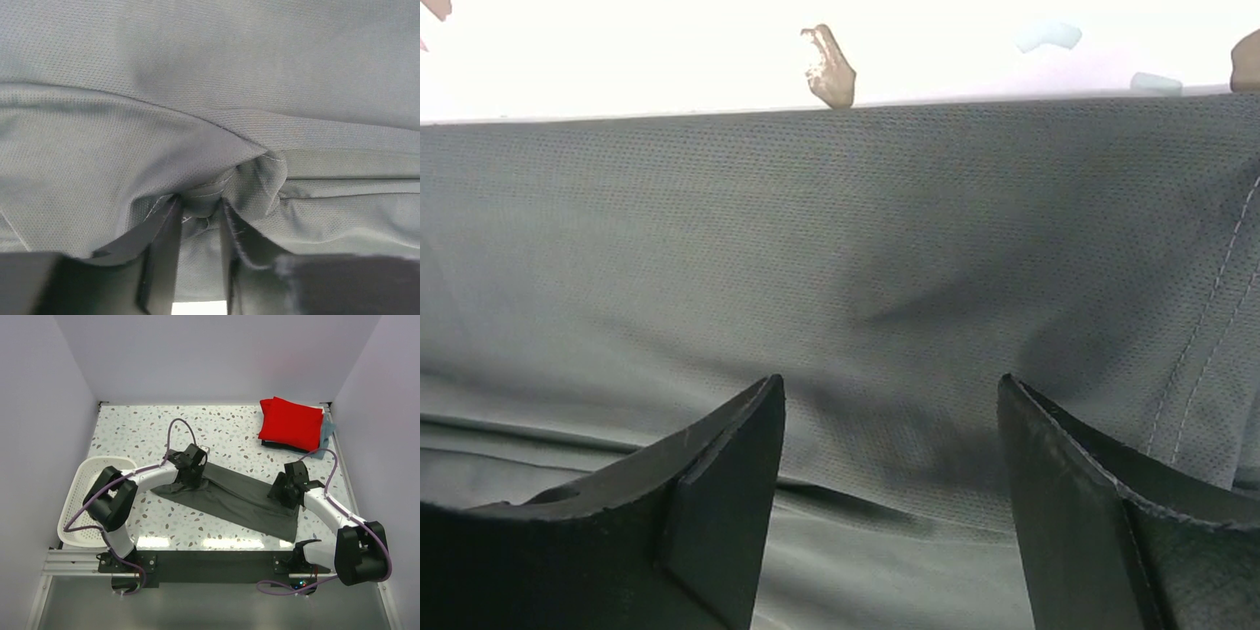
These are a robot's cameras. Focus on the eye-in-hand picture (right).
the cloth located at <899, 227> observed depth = 5.9 inches.
